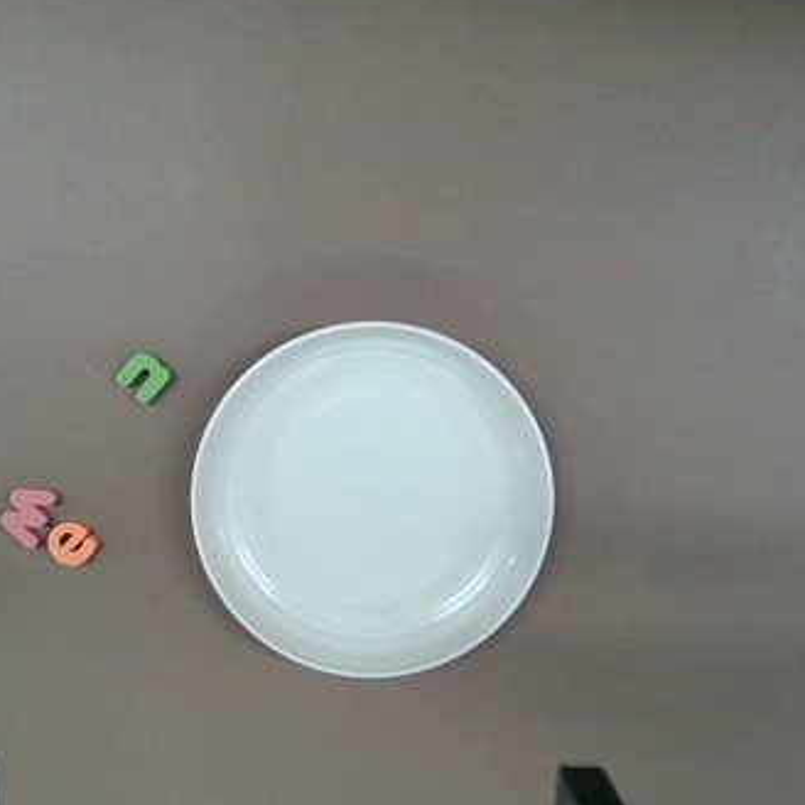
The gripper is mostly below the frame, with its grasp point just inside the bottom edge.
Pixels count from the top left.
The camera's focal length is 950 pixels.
What is the current distance between the fingertips and the plate near (371, 492)? (Unit: cm)

37

